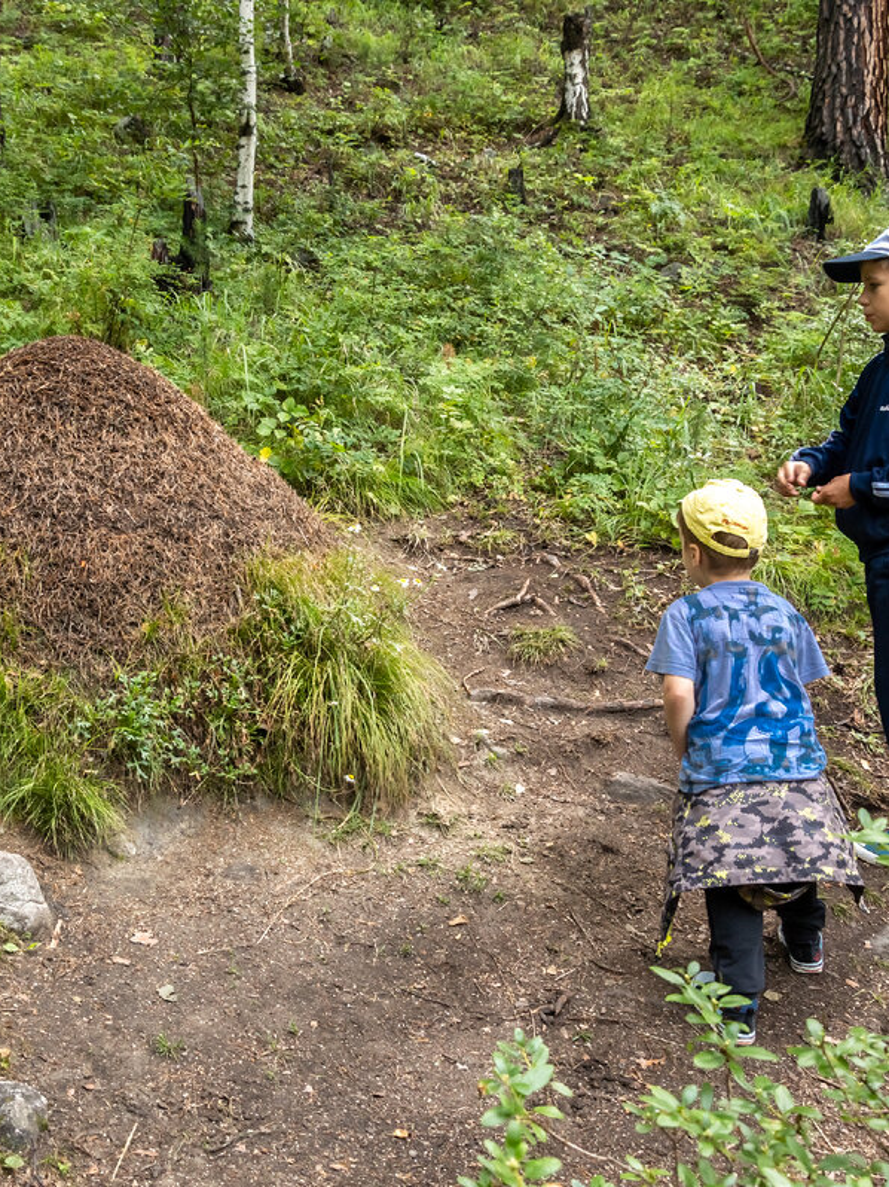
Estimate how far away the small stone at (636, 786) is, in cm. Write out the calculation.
Opposite edges: (605, 783), (674, 795)
True size ≈ 30.5 cm
Size in the image = √((674 − 605)² + (795 − 783)²) = 70 px
Focal length ≈ 1090 px
Depth = focal length × true size / size in the image = 1090 × 30.5 / 70 = 474.9 cm
